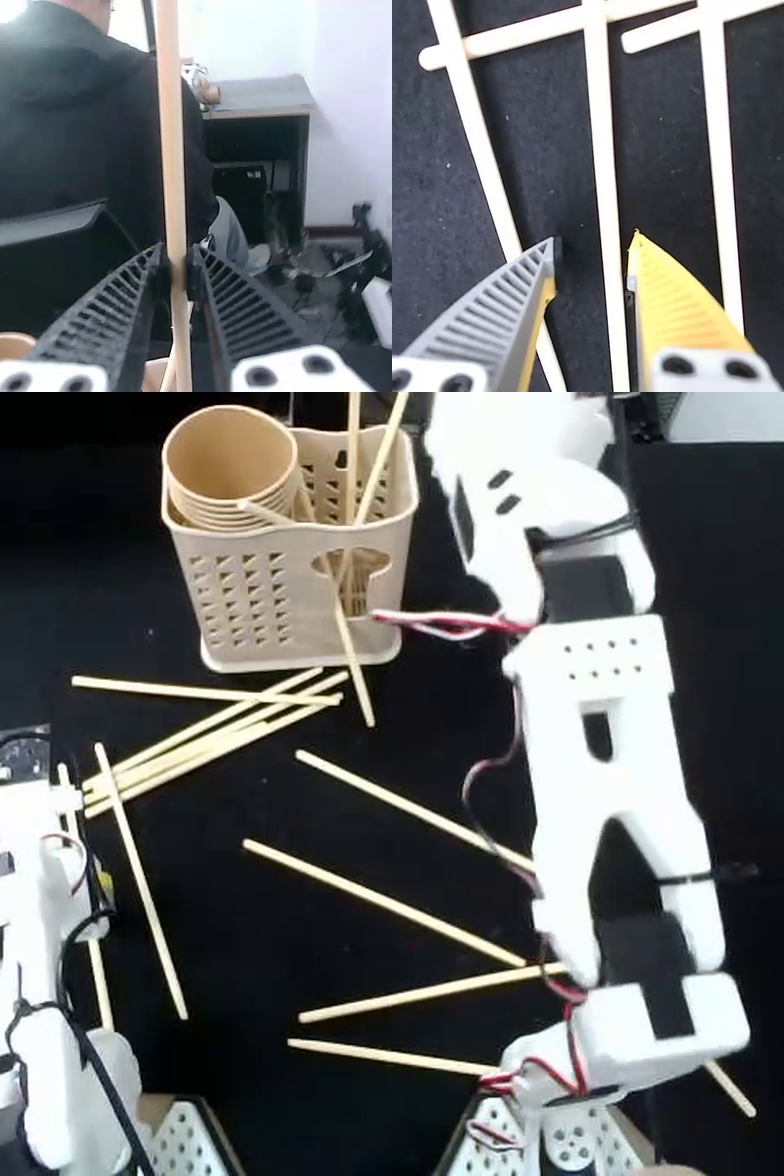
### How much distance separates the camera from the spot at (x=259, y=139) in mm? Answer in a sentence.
I'd estimate 1077 millimetres.

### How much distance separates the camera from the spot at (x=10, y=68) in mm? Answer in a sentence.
I'd estimate 447 millimetres.

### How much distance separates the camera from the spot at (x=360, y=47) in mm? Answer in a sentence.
I'd estimate 1000 millimetres.

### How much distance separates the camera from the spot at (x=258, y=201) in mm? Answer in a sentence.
I'd estimate 1120 millimetres.

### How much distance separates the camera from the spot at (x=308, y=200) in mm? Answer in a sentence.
I'd estimate 1149 millimetres.

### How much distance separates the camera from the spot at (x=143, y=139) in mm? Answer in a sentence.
I'd estimate 483 millimetres.

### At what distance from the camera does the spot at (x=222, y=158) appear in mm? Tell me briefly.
Depth: 1115 millimetres.

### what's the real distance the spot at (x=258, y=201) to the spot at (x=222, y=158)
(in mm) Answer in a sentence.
It's about 171 millimetres.

